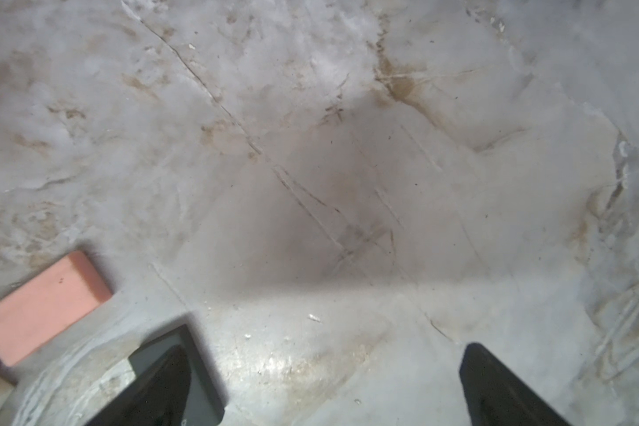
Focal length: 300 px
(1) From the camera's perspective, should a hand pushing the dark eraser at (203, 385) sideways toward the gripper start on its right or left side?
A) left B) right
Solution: A
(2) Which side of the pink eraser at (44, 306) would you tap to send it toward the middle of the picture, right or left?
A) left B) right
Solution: A
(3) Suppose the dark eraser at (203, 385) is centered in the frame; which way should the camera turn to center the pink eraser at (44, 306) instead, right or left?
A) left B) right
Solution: A
